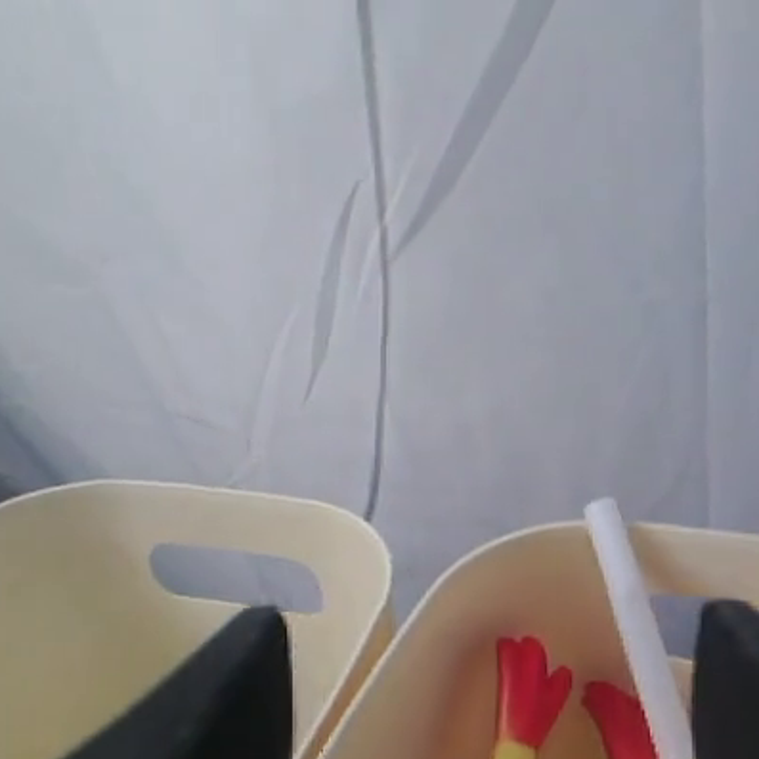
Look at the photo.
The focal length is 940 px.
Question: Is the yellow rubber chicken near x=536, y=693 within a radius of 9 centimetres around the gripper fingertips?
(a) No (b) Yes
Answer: (a) No

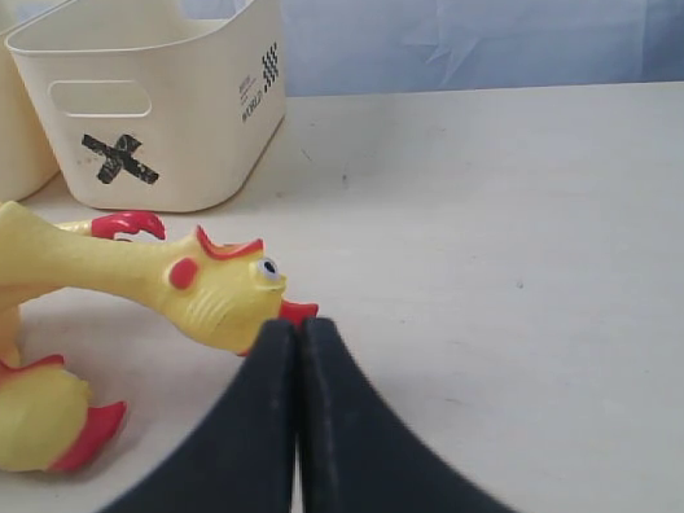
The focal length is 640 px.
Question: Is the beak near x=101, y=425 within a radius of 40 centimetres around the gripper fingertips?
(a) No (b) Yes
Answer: (b) Yes

